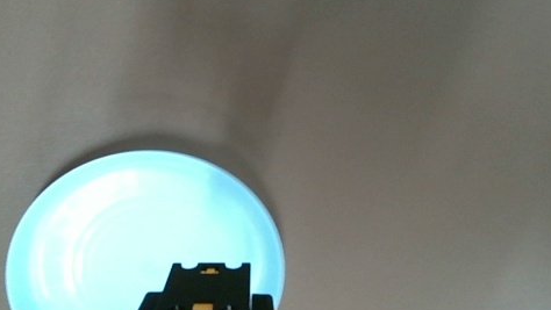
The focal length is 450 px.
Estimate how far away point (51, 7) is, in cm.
26.7
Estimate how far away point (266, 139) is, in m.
0.308
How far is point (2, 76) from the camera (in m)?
0.273
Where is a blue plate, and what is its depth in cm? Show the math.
Position in the image: (98, 243)
Endpoints: (6, 283), (267, 210)
Size in the image = √((267 - 6)² + (283 - 210)²) = 271 px
Real size ≈ 17.8 cm
Depth = focal length × real size / size in the image = 450 × 17.8 / 271 = 29.6 cm
